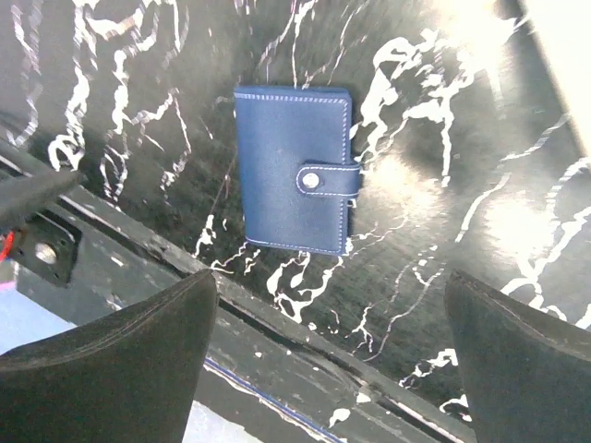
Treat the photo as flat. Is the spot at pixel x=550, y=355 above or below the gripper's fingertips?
below

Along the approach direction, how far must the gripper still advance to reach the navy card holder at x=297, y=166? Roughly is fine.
11 centimeters

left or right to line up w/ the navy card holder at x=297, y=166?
left

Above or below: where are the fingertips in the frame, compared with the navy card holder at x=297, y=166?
below

